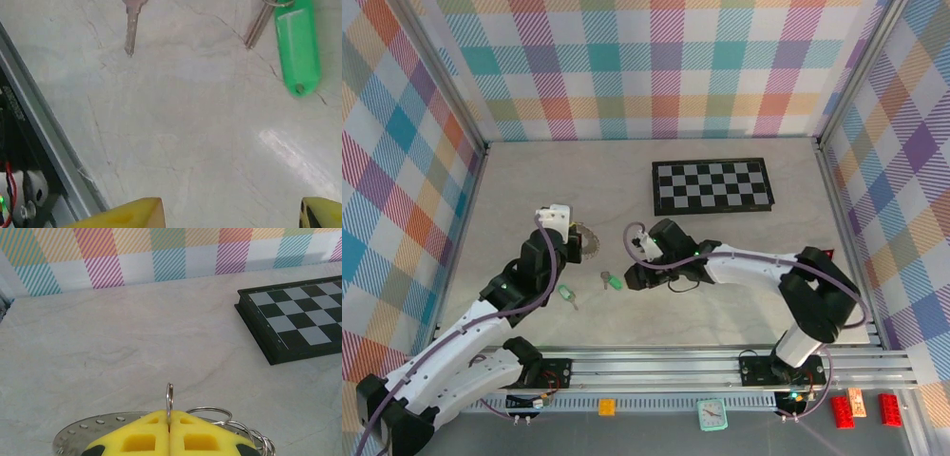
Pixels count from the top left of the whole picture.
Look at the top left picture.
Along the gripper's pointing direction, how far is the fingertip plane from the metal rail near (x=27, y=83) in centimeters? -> 23 centimeters
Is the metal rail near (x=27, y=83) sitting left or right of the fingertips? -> left
